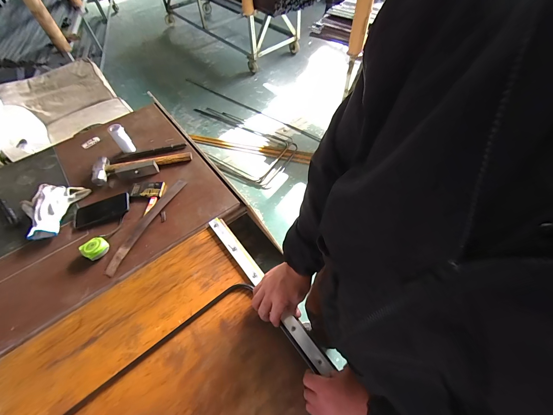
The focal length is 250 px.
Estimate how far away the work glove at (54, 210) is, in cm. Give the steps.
Opposite edges: (70, 186), (28, 240)
Physical size: about 20.4 cm
Apparent size = sqrt((70 - 28)^2 + (240 - 186)^2) = 68 px
Distance from the camera = focal length * physical size / apparent size = 250 * 20.4 / 68 = 75.0 cm
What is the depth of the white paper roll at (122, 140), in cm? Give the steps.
Opposite edges: (112, 124), (131, 153)
Physical size: about 11.8 cm
Apparent size = sqrt((131 - 112)^2 + (153 - 124)^2) = 35 px
Distance from the camera = focal length * physical size / apparent size = 250 * 11.8 / 35 = 84.3 cm
